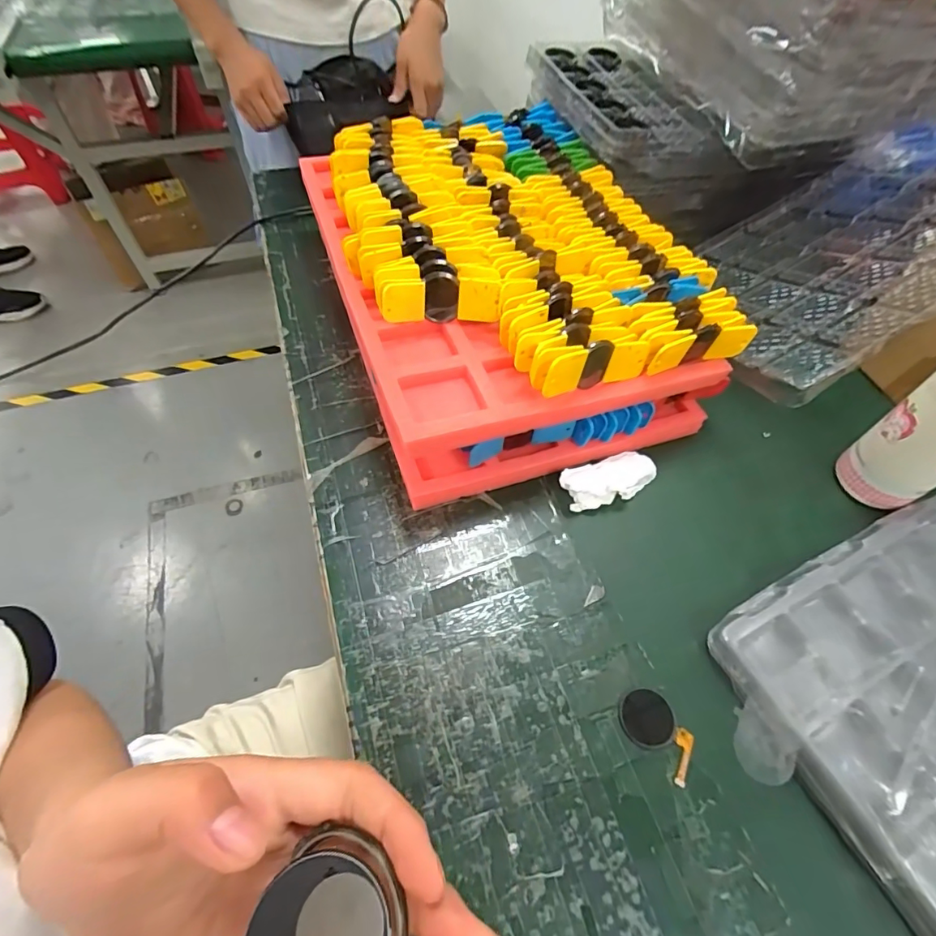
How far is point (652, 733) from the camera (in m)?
0.36
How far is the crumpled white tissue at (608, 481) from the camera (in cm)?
47.5
